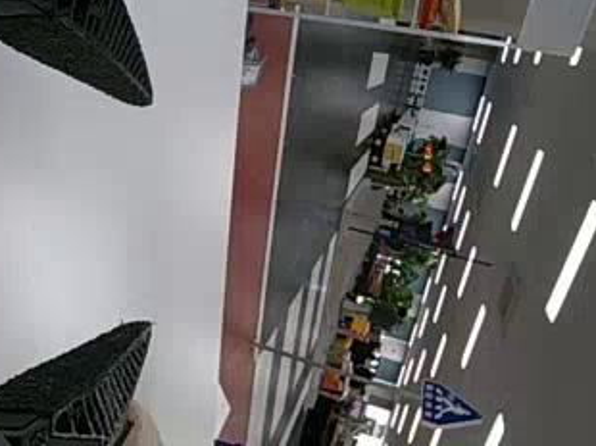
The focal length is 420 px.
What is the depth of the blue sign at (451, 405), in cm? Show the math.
True size: about 37.9 cm
Edge pixels: (422, 405), (468, 405)
Size in the image = 468 - 422 = 46 px
Depth = focal length * true size / size in the image = 420 * 37.9 / 46 = 346.0 cm
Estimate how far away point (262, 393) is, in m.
4.48
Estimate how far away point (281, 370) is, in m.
5.09
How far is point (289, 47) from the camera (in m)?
2.92
